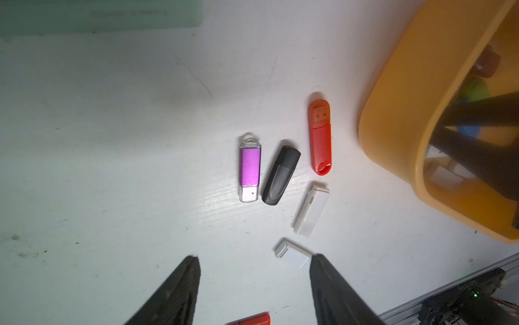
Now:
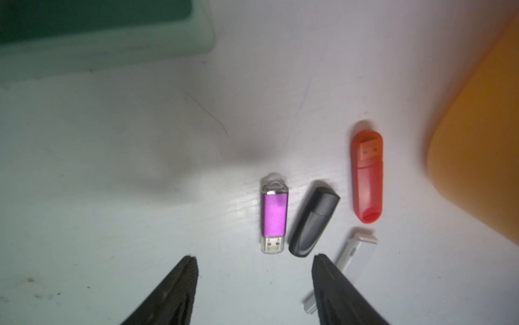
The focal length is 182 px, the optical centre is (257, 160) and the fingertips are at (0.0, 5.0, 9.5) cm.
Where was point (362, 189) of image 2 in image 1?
[316, 145]
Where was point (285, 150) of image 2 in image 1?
[258, 113]
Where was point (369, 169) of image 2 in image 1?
[320, 129]
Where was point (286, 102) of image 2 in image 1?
[259, 73]
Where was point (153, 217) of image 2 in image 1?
[145, 171]
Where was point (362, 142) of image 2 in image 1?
[315, 108]
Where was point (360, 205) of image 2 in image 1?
[315, 159]
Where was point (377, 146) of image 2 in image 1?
[326, 111]
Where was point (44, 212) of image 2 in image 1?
[37, 165]
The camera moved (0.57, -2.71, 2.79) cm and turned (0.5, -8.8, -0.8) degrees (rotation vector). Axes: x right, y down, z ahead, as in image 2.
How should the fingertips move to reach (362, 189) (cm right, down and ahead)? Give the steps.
Match in image 1: (316, 145)
Lens distortion: small
Corrected for the turn = (316, 145) rotated by (-0.5, 8.8, 0.8) degrees = (349, 147)
Shift in y = 147 - 189 = -42 px
Pixels from centre = 147 - 160 = -13 px
Depth = (focal length * move down - pixels from centre * move ahead) / shift = (182 * (-2.71) - (-13) * 2.79) / (-42) = (-493.22 - (-36.27)) / (-42) = -456.95 / (-42) = 10.9 cm
Right of the camera = (x - centre x) * depth / focal length = (362 - 257) * 10.9 / 182 = 6.3 cm
Down from the camera = (y - centre y) * depth / focal length = (189 - 160) * 10.9 / 182 = 1.7 cm
Offset = (right, down, depth) - fingertips = (6.3, 1.7, 10.9) - (0.0, 5.0, 9.5) = (6.3, -3.3, 1.4) cm
Between the fingers? no
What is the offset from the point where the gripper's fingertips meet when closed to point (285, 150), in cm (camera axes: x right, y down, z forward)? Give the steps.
Match in image 1: (258, 113)
Lens distortion: small, but non-square pixels can throw off triangulation
Estimated depth ≈ 11.2 cm
Right of the camera = (x - centre x) * depth / focal length = (285 - 257) * 11.2 / 182 = 1.7 cm
Down from the camera = (y - centre y) * depth / focal length = (150 - 160) * 11.2 / 182 = -0.6 cm
Offset = (right, down, depth) - fingertips = (1.7, -0.6, 11.2) - (0.0, 5.0, 9.5) = (1.7, -5.6, 1.7) cm
Between the fingers? no
